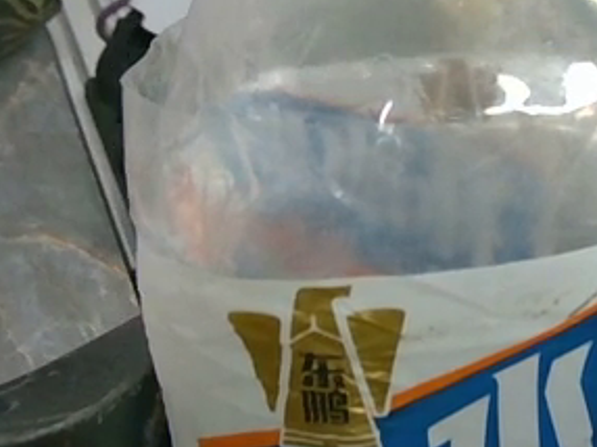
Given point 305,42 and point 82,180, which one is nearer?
point 305,42

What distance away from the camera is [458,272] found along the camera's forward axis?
2.79 inches

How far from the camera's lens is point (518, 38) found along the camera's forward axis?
7.3 cm

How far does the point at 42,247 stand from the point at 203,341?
0.532 metres

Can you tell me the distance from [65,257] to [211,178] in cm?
52.8

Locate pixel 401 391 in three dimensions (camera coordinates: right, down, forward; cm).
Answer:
(0.9, 1.5, 7.4)

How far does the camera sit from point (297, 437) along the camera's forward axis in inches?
3.00

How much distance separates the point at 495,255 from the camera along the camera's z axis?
0.070 m

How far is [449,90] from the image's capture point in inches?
2.79

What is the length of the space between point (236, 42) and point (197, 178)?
0.014 metres

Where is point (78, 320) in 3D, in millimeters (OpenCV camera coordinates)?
(-137, 60, 560)

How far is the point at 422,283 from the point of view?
0.233 ft

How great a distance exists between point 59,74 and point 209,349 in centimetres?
64.0

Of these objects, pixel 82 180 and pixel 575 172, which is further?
pixel 82 180

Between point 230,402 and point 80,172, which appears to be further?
point 80,172

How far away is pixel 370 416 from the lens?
75 millimetres

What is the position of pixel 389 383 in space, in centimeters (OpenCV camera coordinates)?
(0.8, 1.4, 7.3)

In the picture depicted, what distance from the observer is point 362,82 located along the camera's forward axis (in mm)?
74

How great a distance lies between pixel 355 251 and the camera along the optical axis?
0.072 metres

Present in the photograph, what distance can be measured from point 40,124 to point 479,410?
2.016ft
